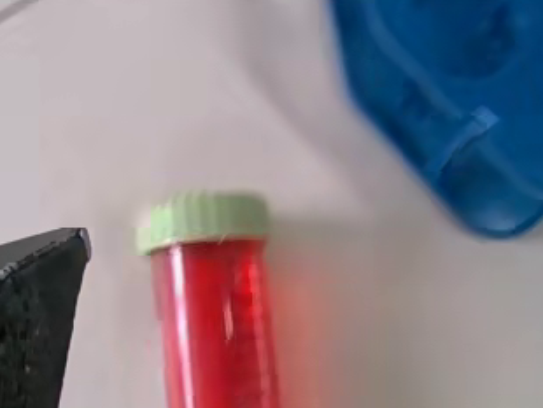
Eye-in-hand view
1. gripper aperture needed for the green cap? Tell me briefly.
Approximately 0.013 metres.
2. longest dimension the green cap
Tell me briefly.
That's around 0.033 metres.
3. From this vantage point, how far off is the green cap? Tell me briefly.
0.173 metres from the camera.
